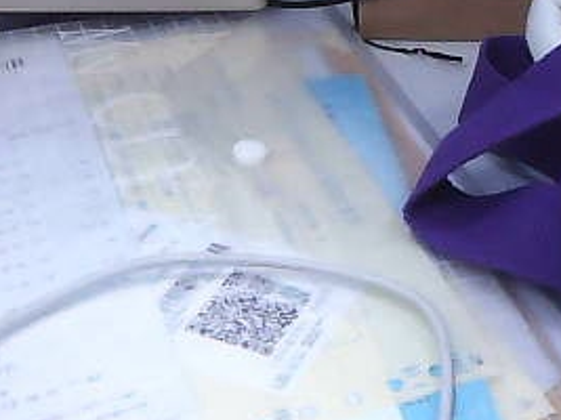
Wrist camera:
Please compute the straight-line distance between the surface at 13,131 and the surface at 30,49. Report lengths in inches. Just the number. 2.8
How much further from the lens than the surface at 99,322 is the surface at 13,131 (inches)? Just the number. 3.7
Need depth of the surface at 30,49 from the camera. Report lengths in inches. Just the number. 17.7
